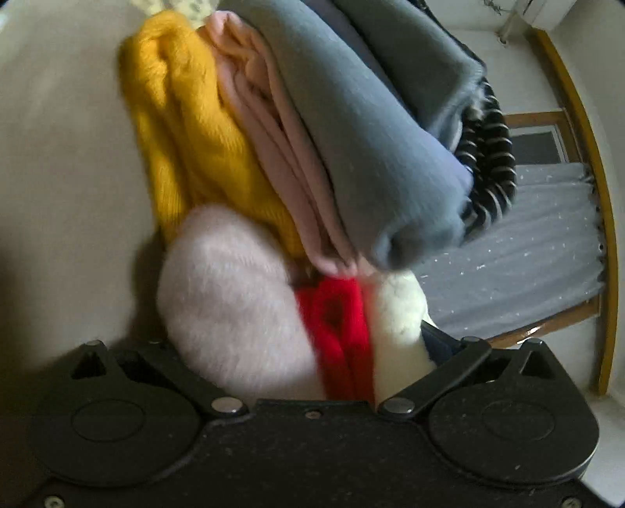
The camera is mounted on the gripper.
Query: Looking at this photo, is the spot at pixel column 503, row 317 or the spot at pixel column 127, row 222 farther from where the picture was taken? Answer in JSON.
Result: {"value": "spot at pixel column 503, row 317"}
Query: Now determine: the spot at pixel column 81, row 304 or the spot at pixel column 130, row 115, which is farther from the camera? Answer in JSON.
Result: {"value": "spot at pixel column 130, row 115"}
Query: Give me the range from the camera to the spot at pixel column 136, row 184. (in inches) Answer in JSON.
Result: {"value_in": 4.4}
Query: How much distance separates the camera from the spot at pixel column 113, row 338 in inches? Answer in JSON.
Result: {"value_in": 3.4}
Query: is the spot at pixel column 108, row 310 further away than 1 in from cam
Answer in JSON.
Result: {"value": true}
